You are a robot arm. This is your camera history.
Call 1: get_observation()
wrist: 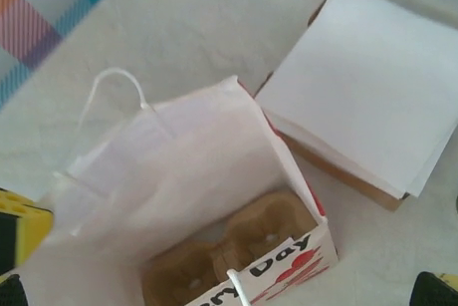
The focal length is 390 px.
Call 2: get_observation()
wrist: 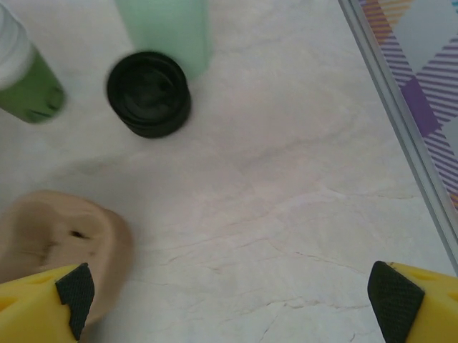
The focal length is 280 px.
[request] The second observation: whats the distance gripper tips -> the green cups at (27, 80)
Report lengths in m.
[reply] It measures 0.309 m.
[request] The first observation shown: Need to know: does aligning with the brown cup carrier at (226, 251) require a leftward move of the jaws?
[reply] Nope.
